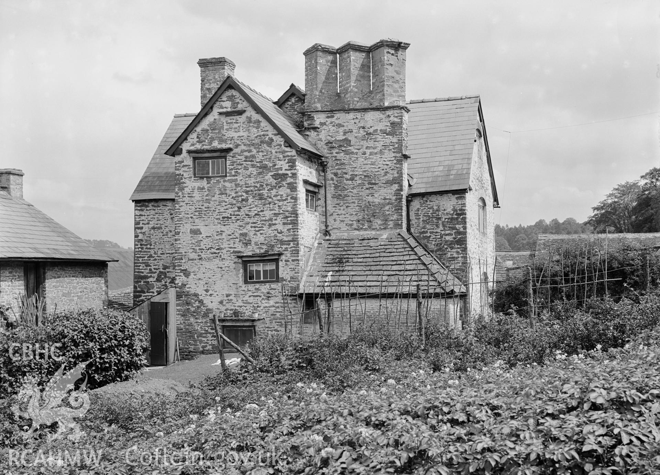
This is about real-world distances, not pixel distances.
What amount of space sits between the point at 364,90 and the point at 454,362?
11020mm

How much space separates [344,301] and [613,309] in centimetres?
719

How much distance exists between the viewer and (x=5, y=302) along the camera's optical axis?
19594mm

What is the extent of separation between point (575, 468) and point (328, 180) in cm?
1496

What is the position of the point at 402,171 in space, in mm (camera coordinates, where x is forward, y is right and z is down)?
(19359, 2341, -2152)

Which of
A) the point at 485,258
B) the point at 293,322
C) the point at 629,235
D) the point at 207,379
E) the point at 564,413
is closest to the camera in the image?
the point at 564,413

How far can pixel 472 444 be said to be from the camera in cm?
604

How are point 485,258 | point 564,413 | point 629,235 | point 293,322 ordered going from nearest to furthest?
point 564,413 → point 293,322 → point 485,258 → point 629,235

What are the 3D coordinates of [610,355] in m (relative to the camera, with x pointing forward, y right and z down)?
(9.38, 4.40, 1.85)

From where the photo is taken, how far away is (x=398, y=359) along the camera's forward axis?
1282cm

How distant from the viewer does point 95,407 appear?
10625mm

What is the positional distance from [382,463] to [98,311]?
10911mm

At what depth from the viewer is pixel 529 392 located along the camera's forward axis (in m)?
6.84

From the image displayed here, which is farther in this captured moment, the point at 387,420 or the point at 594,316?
the point at 594,316

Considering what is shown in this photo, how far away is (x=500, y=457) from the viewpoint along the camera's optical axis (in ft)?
19.2

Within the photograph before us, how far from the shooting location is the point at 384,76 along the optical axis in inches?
764

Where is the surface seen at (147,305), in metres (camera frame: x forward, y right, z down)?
(19.34, -5.88, 2.19)

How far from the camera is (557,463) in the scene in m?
5.73

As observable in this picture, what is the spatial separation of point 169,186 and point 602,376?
720 inches

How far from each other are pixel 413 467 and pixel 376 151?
1435 cm

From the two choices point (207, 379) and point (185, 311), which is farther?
point (185, 311)

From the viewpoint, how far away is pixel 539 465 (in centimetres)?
577
